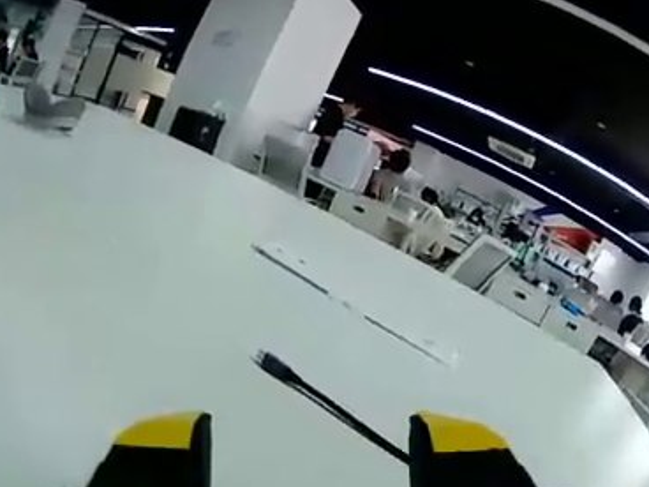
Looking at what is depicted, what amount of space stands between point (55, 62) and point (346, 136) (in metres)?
5.90

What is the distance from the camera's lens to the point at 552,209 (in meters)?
4.48

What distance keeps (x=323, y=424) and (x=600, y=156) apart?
5221 millimetres

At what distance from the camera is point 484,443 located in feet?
0.27

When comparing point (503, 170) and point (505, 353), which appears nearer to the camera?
point (505, 353)

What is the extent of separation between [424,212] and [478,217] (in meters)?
1.51

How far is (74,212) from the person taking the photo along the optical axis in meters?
0.34

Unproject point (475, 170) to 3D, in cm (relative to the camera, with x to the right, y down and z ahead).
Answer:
(211.4, -103.4, 486.0)

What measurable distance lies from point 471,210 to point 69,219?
5130 mm

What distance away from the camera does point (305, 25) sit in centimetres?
296.5

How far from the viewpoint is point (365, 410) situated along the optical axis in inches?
9.91

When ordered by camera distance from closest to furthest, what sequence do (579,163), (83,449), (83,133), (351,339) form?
(83,449), (351,339), (83,133), (579,163)

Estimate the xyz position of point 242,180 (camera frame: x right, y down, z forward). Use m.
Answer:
(-0.232, -0.179, 1.033)

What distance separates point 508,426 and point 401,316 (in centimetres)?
21.9

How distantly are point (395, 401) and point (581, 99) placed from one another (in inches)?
161.93

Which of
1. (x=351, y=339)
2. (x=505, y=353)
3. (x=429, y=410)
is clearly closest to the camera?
(x=429, y=410)

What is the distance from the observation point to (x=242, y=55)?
289.4 centimetres

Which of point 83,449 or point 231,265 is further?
point 231,265

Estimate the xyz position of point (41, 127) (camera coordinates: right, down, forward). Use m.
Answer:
(-0.626, -0.266, 0.623)

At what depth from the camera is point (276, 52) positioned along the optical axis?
2.84 m

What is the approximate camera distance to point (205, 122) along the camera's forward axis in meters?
2.78

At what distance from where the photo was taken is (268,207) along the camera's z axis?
835 millimetres

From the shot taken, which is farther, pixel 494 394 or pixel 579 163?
pixel 579 163
